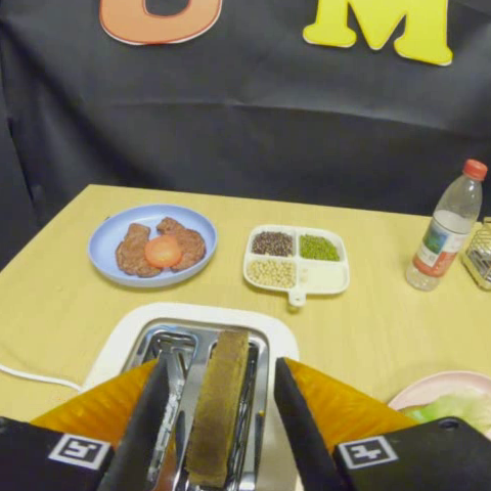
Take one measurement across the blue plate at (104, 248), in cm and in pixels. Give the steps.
Actual size ≈ 20.4 cm
Edge pixels: (88, 246), (215, 246)
Apparent size = 215 − 88 = 127 px
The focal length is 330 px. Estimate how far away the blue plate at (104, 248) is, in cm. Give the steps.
Depth = focal length × actual size ÷ apparent size = 330 × 20.4 ÷ 127 = 53.0 cm
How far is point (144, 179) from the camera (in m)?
0.781
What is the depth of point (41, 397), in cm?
26.1
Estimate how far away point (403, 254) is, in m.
0.549
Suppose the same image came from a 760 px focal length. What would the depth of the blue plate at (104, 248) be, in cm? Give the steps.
Depth = focal length × actual size ÷ apparent size = 760 × 20.4 ÷ 127 = 122.1 cm
